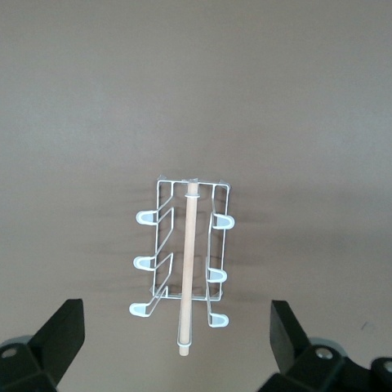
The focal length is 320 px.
<question>Along the approach axis only, how far from the fingertips to the holder seen at (x=216, y=276)?</question>
<answer>11.4 in</answer>
<question>Would the gripper have to move left or right to meet the holder seen at (x=216, y=276)?</question>
<answer>right</answer>
